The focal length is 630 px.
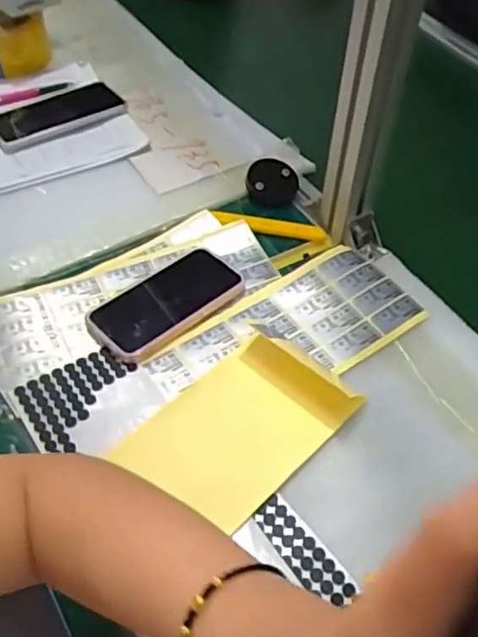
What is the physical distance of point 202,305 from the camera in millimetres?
596

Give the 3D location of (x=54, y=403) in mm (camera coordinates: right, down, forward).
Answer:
(-158, 74, 538)

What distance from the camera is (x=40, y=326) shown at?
0.591 meters

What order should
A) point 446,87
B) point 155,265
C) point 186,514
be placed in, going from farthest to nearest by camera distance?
point 446,87 → point 155,265 → point 186,514

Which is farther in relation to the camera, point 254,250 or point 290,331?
point 254,250

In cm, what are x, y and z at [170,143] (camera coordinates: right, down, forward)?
(-8.1, -20.9, 77.0)

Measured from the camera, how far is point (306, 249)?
2.212 ft

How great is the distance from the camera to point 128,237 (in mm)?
669

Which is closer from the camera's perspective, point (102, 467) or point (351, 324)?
point (102, 467)

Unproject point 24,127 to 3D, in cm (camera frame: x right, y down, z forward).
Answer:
(-25.7, -22.8, 77.6)

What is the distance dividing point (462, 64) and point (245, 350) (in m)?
0.605

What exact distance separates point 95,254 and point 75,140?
0.663ft

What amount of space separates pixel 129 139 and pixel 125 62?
197mm

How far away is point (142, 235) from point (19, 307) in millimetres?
149

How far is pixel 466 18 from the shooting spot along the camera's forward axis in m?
1.073

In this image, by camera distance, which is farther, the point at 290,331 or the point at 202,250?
the point at 202,250

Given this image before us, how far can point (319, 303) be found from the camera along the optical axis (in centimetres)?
61.0

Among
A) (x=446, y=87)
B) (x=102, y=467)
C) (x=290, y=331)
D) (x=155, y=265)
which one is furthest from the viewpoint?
(x=446, y=87)

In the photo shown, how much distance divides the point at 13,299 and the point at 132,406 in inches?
6.72

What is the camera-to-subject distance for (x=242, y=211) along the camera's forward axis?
27.73 inches

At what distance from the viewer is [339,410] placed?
20.43 inches

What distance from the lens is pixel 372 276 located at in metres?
0.628

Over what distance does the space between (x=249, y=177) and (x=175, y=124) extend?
0.145 metres
